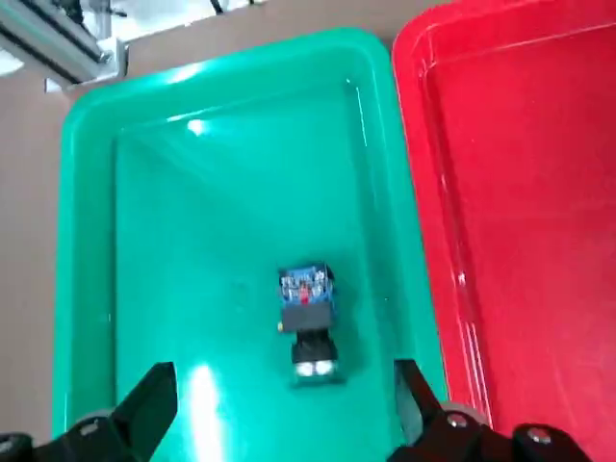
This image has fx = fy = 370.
(1) For this image, is the camera closer to pixel [514, 260] or not, when compared with pixel [298, 77]?
A) No B) Yes
Solution: B
(2) I'd like the distance from the camera to the green tray at [88, 242].
A) 11.4 in B) 6.3 in C) 3.5 in
Solution: A
(3) how far the green tray at [88, 242] from pixel [266, 281]
A) 5.7 in B) 2.6 in C) 1.2 in
Solution: A
(4) Depth to pixel [266, 281], please.
A) 37.3 in B) 10.6 in C) 19.9 in
Solution: B
